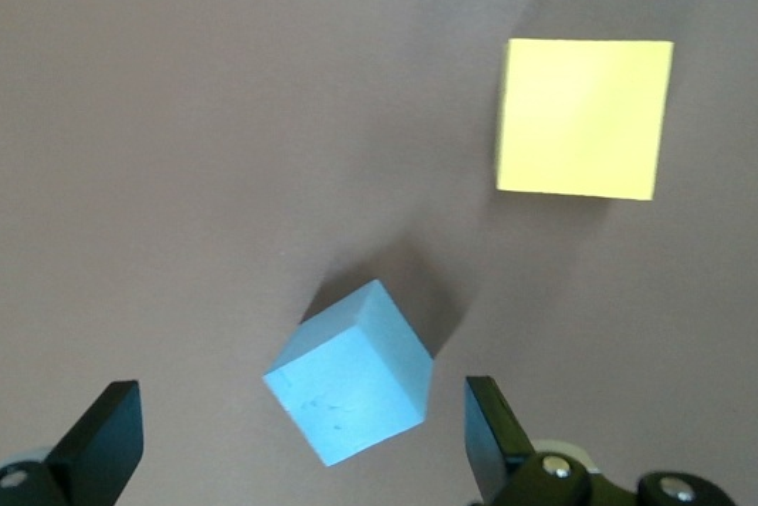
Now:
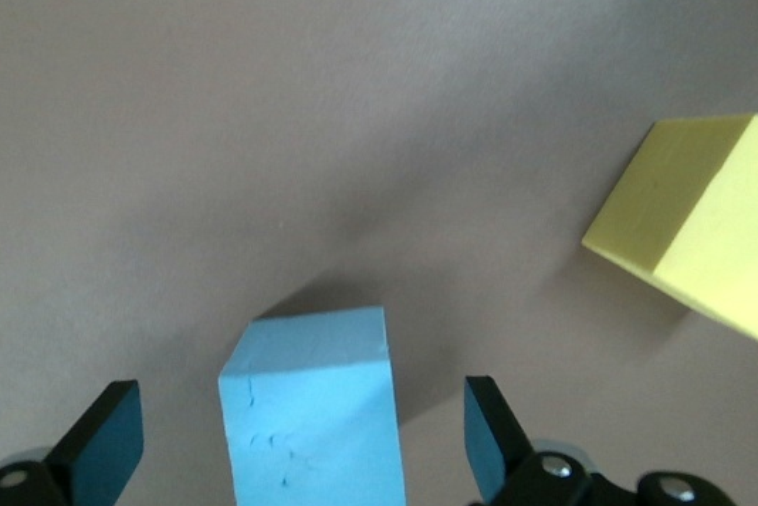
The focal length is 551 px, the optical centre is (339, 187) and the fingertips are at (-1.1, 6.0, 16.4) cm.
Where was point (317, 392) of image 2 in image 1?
[324, 363]
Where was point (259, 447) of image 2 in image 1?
[308, 410]
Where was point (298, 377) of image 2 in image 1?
[306, 358]
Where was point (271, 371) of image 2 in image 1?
[291, 360]
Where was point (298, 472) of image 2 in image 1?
[341, 417]
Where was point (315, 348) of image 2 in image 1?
[324, 331]
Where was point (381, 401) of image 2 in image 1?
[363, 353]
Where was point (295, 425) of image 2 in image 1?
[322, 388]
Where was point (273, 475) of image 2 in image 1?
[327, 424]
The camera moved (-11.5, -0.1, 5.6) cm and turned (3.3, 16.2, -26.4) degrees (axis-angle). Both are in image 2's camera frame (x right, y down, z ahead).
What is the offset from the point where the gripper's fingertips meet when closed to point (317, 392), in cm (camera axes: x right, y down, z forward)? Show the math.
Same point in image 1: (324, 363)
Lens distortion: small
Corrected for the turn = (324, 363) rotated by (-3.3, -16.2, 26.4) degrees = (72, 347)
Parallax in x = 72 - 317 = -245 px
Pixels from centre = 72 - 339 = -267 px
Depth = (focal length × move right - pixels from centre × move ahead) / parallax = (551 × (-11.5) - (-267) × 5.6) / (-245) = (-6336.5 - (-1495.2)) / (-245) = -4841.3 / (-245) = 19.8 cm
Right of the camera = (x - centre x) × depth / focal length = (317 - 339) × 19.8 / 551 = -0.8 cm
Down from the camera = (y - centre y) × depth / focal length = (392 - 187) × 19.8 / 551 = 7.4 cm
Offset = (right, down, depth) - fingertips = (-0.8, 7.4, 19.8) - (-1.1, 6.0, 16.4) = (0.3, 1.4, 3.4) cm
Between the fingers? no
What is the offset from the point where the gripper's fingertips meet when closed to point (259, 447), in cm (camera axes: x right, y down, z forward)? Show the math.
Same point in image 1: (308, 410)
Lens distortion: small
Corrected for the turn = (308, 410) rotated by (-3.3, -16.2, 26.4) degrees = (29, 389)
Parallax in x = 29 - 259 = -230 px
Pixels from centre = 29 - 339 = -310 px
Depth = (focal length × move right - pixels from centre × move ahead) / parallax = (551 × (-11.5) - (-310) × 5.6) / (-230) = (-6336.5 - (-1736)) / (-230) = -4600.5 / (-230) = 20.0 cm
Right of the camera = (x - centre x) × depth / focal length = (259 - 339) × 20.0 / 551 = -2.9 cm
Down from the camera = (y - centre y) × depth / focal length = (447 - 187) × 20.0 / 551 = 9.4 cm
Offset = (right, down, depth) - fingertips = (-2.9, 9.4, 20.0) - (-1.1, 6.0, 16.4) = (-1.8, 3.4, 3.6) cm
Between the fingers? no
